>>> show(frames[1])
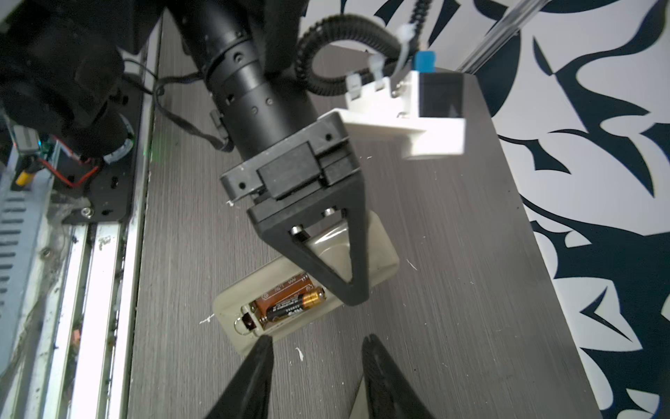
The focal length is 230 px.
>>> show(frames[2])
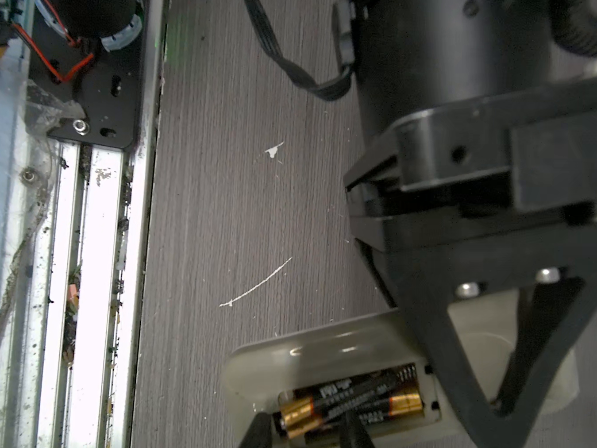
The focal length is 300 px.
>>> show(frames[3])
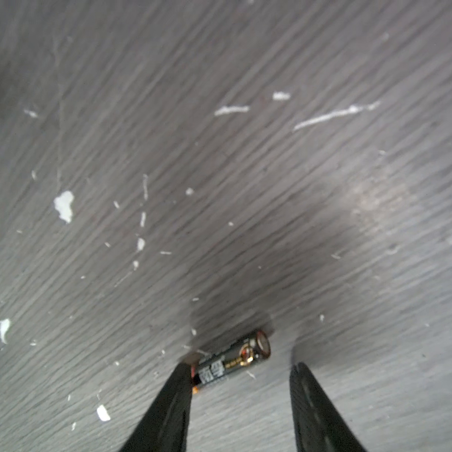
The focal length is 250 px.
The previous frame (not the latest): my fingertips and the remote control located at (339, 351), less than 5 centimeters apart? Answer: yes
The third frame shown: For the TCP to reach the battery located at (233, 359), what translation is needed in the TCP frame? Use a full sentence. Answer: Expressed in the hand's own frame, the displacement to the battery located at (233, 359) is 0.2 centimeters left, 0.3 centimeters up and 0.4 centimeters forward.
